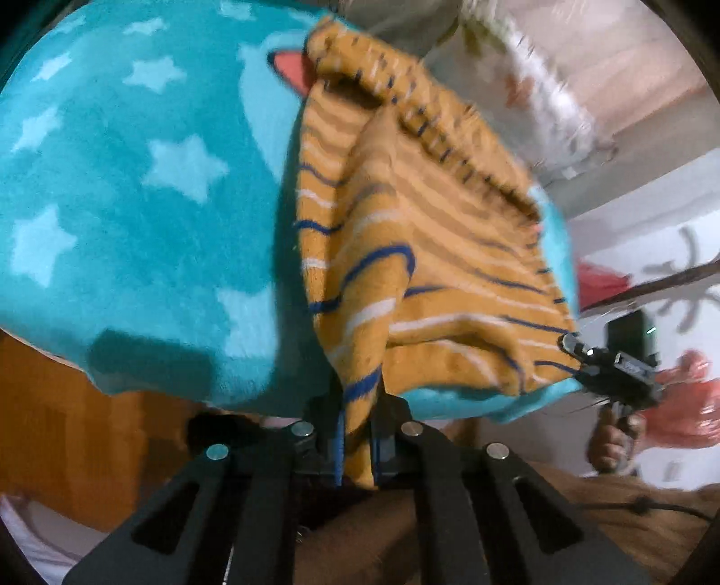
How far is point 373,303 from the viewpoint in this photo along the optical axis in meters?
0.111

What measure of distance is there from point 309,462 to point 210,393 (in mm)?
72

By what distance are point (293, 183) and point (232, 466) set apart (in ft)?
0.523

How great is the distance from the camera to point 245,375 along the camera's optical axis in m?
0.124

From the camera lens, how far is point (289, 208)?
159mm

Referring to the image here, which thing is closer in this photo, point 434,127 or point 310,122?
point 310,122

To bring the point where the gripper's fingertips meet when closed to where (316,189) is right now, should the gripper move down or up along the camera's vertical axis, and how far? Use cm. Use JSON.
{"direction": "up", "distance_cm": 10.0}

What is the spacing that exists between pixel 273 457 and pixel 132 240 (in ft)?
0.400

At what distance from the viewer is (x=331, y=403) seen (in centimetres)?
9.5

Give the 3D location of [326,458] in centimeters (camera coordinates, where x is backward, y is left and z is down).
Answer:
(-6.9, 0.9, 4.4)

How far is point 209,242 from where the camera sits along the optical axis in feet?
0.423

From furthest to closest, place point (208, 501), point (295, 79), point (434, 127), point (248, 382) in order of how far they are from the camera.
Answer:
point (434, 127) → point (295, 79) → point (248, 382) → point (208, 501)

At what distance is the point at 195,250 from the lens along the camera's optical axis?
4.86 inches

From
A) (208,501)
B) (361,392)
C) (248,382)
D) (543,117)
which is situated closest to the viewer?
(208,501)

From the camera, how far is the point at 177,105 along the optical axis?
0.127 m

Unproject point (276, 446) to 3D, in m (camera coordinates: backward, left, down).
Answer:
(-0.070, 0.023, 0.042)

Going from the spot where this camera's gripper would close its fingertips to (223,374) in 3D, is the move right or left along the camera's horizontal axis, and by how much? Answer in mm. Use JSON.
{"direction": "left", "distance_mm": 63}

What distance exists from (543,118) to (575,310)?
18.11 inches

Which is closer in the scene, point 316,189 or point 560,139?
point 316,189

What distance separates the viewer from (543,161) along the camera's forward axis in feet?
1.470

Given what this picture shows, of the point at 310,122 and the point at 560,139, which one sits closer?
the point at 310,122

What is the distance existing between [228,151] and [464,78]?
431 millimetres

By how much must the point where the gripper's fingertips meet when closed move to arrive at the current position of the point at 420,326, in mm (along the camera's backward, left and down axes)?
(-26, -37, -20)

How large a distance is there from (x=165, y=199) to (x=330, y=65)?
18.7 centimetres

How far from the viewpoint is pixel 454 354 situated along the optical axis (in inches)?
6.66

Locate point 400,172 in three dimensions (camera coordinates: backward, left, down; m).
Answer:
(-0.213, -0.037, -0.107)

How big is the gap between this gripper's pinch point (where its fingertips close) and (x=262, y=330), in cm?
5.1
